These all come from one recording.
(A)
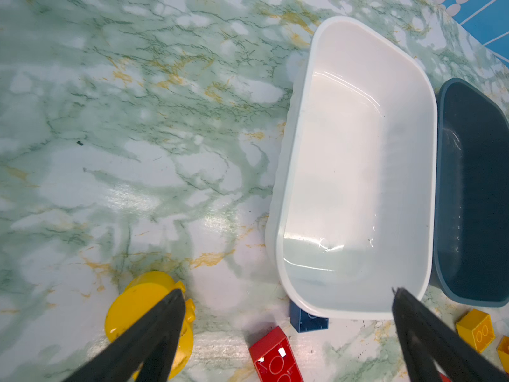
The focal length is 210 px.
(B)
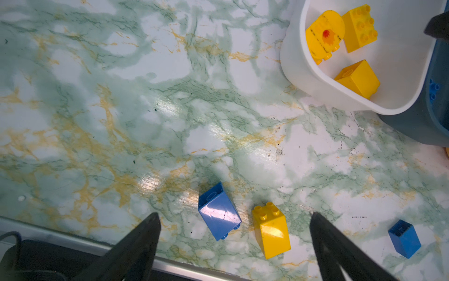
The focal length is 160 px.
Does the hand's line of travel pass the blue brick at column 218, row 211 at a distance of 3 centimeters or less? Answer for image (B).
No.
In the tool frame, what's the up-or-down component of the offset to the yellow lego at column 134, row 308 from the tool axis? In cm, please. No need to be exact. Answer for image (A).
5 centimeters down.
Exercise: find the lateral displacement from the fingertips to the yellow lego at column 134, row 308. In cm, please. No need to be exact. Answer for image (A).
10 centimeters to the left.
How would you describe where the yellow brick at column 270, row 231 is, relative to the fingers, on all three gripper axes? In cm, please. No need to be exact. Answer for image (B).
4 centimeters to the right, 9 centimeters down, 5 centimeters forward.
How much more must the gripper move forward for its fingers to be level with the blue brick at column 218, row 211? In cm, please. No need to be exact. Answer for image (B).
5 centimeters.
